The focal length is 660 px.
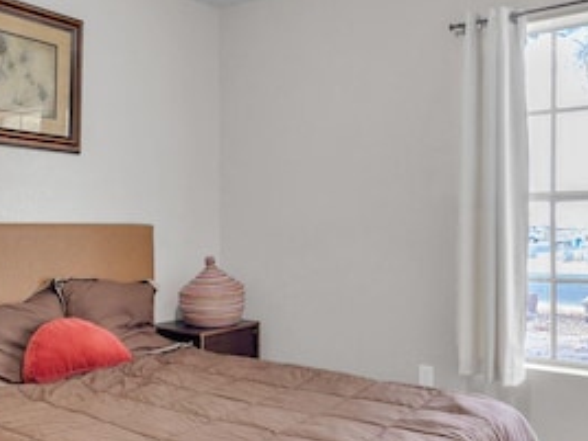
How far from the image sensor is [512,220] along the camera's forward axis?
3.19 meters

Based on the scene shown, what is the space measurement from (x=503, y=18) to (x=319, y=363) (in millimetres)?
2064

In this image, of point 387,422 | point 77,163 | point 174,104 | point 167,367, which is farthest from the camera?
point 174,104

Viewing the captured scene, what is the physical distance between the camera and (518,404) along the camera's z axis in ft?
10.7

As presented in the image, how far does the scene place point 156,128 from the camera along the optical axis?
3.91 m

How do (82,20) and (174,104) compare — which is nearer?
(82,20)

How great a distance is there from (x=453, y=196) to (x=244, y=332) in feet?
4.63

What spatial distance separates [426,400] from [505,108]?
4.88 ft

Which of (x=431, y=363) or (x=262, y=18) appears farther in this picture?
(x=262, y=18)

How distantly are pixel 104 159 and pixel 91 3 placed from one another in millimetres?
834

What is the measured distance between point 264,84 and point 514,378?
7.27 feet

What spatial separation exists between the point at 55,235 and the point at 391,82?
1.96 metres

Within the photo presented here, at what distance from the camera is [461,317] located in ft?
10.8

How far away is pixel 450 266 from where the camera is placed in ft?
11.4

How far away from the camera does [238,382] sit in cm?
263

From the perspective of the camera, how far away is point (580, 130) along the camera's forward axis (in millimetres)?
3289

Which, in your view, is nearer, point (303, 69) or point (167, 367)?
point (167, 367)

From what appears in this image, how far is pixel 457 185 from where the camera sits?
11.3 feet

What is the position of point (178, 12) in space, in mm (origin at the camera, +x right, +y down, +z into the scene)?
(-731, -1293, 4074)

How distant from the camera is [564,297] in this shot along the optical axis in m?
3.31

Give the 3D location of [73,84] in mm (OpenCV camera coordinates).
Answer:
(-1161, -711, 3350)

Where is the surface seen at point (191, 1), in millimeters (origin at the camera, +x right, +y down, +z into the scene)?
(-663, -1390, 4172)

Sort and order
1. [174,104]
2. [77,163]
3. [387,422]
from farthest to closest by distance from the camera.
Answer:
[174,104]
[77,163]
[387,422]
